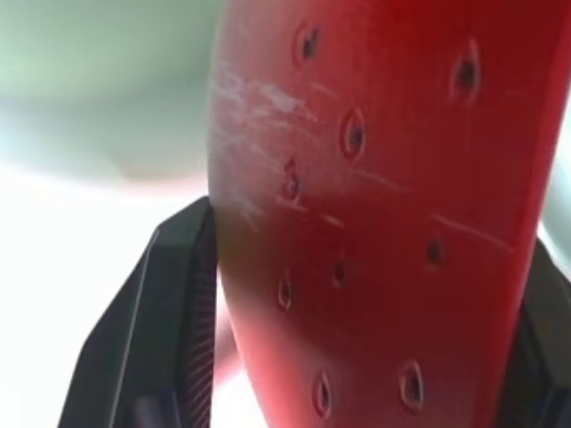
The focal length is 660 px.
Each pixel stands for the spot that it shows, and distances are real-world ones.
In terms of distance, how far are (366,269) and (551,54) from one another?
0.036m

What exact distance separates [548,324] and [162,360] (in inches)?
2.00

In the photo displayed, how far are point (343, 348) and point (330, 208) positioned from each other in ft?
0.066

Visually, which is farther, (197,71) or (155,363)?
(197,71)

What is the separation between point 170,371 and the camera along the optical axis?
0.266 ft

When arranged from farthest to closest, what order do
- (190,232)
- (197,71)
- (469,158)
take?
1. (197,71)
2. (190,232)
3. (469,158)

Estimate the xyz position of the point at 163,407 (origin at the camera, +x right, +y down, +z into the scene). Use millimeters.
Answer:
(-14, 23, 80)

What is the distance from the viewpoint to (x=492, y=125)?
6.9 cm

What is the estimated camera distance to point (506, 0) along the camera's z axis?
0.064 m

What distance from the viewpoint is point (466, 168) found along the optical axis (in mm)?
72

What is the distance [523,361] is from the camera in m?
0.087

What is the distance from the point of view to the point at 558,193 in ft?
0.609

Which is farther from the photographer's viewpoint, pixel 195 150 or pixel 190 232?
pixel 195 150

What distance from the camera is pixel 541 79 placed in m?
0.065

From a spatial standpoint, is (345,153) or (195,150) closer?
(345,153)

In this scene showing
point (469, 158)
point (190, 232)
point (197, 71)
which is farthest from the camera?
point (197, 71)

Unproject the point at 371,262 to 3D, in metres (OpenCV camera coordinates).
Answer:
(0.011, 0.006, 0.085)

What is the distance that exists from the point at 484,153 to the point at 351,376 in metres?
0.040

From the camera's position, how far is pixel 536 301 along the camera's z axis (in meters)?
0.093

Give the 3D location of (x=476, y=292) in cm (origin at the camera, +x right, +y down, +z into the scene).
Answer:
(2.2, 0.9, 7.5)

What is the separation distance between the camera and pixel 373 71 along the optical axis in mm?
79
